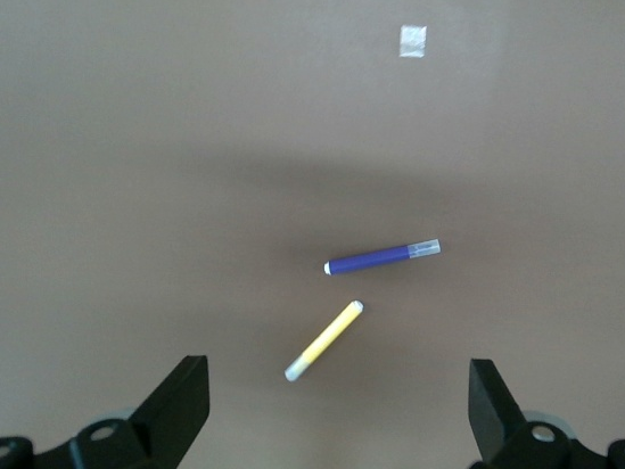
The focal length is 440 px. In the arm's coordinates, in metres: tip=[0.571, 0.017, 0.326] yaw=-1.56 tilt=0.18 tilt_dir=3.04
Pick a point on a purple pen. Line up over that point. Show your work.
Purple pen: pixel (355, 263)
Going straight down, the gripper lands at: (363, 178)
Gap right in the image ≈ -0.012 m
Gap up in the image ≈ -0.097 m
Image right, in the arm's axes = (cos(yaw), sin(yaw)) = (cos(-1.56), sin(-1.56)) = (0.011, -1.000)
Image up, in the arm's axes = (-sin(yaw), cos(yaw)) = (1.000, 0.011)
Move = gap right × image right + gap up × image up = -0.012 × (0.011, -1.000) + (-0.097) × (1.000, 0.011) = (-0.097, 0.011) m
New position = tip + move = (0.571, 0.017) + (-0.097, 0.011) = (0.474, 0.028) m
Length of the move = √((-0.097)² + 0.011²) = 0.098 m
Lined up already (within 0.02 m)? 0.098 ≥ 0.02, so no
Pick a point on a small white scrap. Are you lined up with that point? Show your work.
Small white scrap: pixel (413, 35)
Going straight down, the gripper lands at: (363, 178)
Gap right in the image ≈ 0.054 m
Gap up in the image ≈ 0.147 m
Image right, in the arm's axes = (cos(yaw), sin(yaw)) = (cos(-1.56), sin(-1.56)) = (0.011, -1.000)
Image up, in the arm's axes = (-sin(yaw), cos(yaw)) = (1.000, 0.011)
Move = gap right × image right + gap up × image up = 0.054 × (0.011, -1.000) + 0.147 × (1.000, 0.011) = (0.148, -0.052) m
New position = tip + move = (0.571, 0.017) + (0.148, -0.052) = (0.719, -0.035) m
Length of the move = √(0.148² + (-0.052)²) = 0.157 m
Lined up (within 0.02 m)? 0.157 ≥ 0.02, so no
